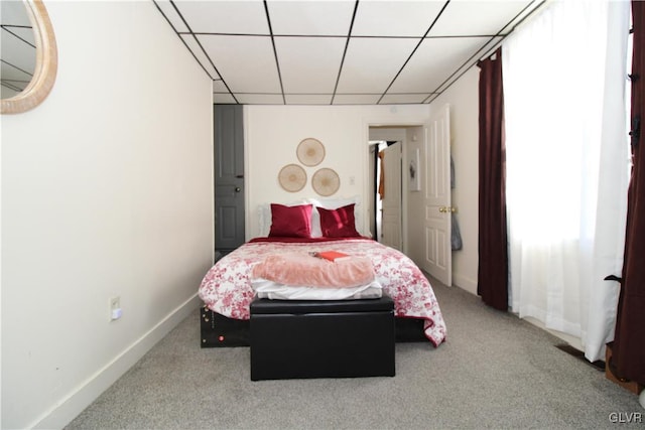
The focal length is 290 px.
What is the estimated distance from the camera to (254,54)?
2.66 m

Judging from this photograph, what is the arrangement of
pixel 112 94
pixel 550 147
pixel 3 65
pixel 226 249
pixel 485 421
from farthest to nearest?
1. pixel 226 249
2. pixel 550 147
3. pixel 112 94
4. pixel 485 421
5. pixel 3 65

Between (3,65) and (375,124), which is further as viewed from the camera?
(375,124)

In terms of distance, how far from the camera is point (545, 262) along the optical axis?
2064 mm

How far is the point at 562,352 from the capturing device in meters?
1.79

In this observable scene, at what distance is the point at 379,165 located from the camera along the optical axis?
617 cm

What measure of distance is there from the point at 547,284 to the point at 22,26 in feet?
10.1

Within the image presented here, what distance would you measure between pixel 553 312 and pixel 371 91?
113 inches

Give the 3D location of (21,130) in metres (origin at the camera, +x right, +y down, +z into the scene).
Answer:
(-1.10, -0.31, 1.06)

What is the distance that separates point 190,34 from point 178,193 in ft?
4.24

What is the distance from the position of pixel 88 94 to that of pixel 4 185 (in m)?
0.63

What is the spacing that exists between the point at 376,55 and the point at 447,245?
212 centimetres

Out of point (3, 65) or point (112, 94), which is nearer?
point (3, 65)

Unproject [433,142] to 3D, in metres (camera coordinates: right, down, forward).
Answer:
(1.36, -0.89, 3.54)

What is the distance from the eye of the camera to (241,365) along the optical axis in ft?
5.58

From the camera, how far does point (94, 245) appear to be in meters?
1.41

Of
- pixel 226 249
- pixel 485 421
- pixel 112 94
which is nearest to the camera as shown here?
pixel 485 421

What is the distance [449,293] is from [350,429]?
224cm

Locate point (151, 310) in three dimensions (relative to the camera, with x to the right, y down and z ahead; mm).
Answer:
(-1143, 641, 1938)

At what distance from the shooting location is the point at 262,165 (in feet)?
13.0

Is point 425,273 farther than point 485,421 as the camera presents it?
Yes

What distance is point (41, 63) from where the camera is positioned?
1.16 meters

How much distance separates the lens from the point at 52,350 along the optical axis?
1.18 metres
